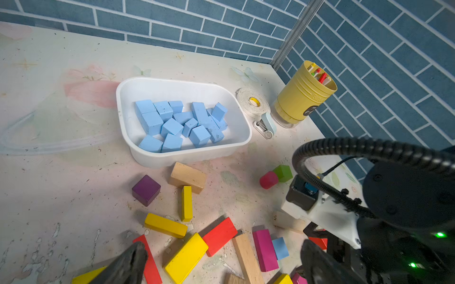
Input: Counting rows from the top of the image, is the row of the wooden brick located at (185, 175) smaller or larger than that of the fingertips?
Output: Smaller
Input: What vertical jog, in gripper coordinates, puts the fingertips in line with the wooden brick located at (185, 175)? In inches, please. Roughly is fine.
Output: 3 inches down
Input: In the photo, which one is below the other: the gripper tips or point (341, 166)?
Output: The gripper tips
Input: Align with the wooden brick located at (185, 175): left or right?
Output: Left
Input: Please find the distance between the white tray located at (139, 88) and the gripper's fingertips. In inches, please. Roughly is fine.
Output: 12 inches
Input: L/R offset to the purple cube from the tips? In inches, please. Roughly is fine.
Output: 4 inches to the left
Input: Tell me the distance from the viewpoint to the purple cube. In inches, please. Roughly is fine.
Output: 9 inches
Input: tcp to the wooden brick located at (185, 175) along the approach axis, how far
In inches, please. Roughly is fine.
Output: 6 inches
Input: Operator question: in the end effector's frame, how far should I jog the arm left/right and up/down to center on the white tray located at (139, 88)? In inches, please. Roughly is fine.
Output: 6 inches to the left, then 2 inches up
